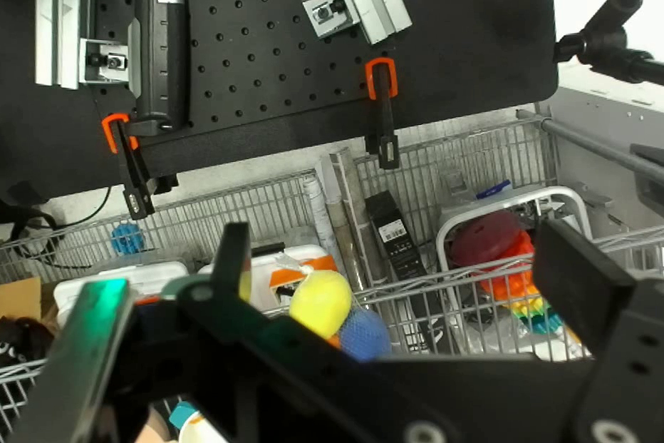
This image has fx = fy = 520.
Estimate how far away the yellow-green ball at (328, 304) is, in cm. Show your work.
True size ≈ 6.4 cm
Edges: (299, 284), (346, 316)
Apparent size = sqrt((346 - 299)^2 + (316 - 284)^2) = 57 px
Depth = focal length * true size / apparent size = 520 * 6.4 / 57 = 58.4 cm
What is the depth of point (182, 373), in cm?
11.6
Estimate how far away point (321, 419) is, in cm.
7.4
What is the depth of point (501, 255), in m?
0.99
